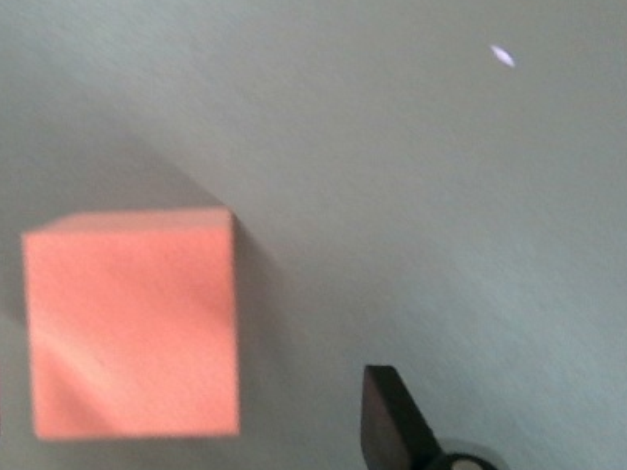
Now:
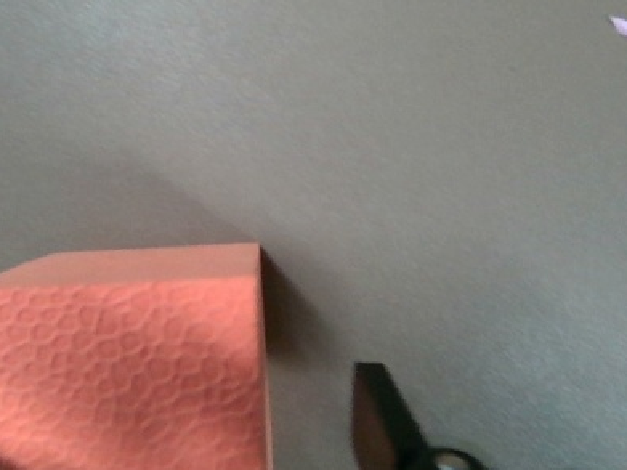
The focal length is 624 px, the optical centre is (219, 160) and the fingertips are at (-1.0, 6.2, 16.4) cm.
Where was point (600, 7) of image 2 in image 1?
[485, 39]
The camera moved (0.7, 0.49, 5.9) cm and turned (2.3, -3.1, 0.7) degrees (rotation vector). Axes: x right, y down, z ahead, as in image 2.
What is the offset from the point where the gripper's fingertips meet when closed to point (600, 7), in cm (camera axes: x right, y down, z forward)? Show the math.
Match in image 1: (485, 39)
Lens distortion: small
Corrected for the turn = (485, 39) rotated by (-2.3, 3.1, -0.7) degrees = (522, 59)
Parallax in x = 522 - 600 = -78 px
Pixels from centre = 522 - 219 = 303 px
Depth = (focal length * move right - pixels from centre * move ahead) / parallax = (624 * 0.7 - 303 * 5.9) / (-78) = (436.8 - 1787.7) / (-78) = -1350.9 / (-78) = 17.3 cm
Right of the camera = (x - centre x) * depth / focal length = (600 - 219) * 17.3 / 624 = 10.6 cm
Down from the camera = (y - centre y) * depth / focal length = (7 - 160) * 17.3 / 624 = -4.2 cm
Offset = (right, down, depth) - fingertips = (10.6, -4.2, 17.3) - (-1.0, 6.2, 16.4) = (11.6, -10.4, 0.9) cm
Would closing now pinch that exact spot? no
